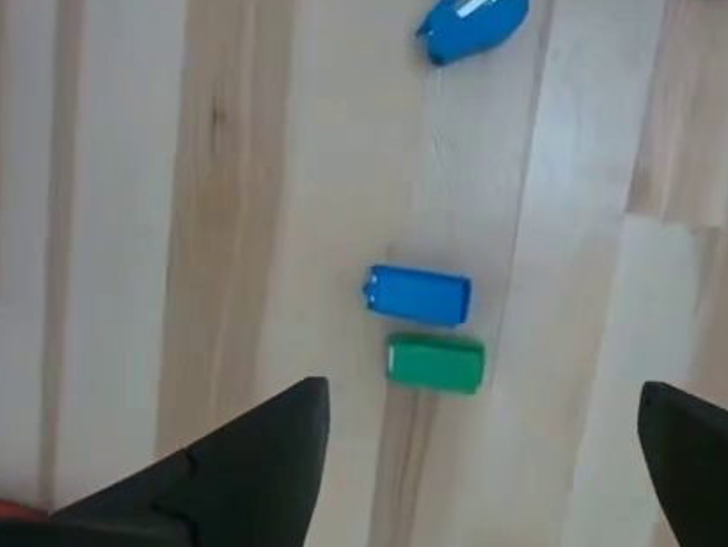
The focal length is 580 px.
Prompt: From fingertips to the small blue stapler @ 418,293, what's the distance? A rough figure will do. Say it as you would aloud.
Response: eleven centimetres

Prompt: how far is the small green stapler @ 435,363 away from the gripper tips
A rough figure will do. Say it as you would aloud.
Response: eleven centimetres

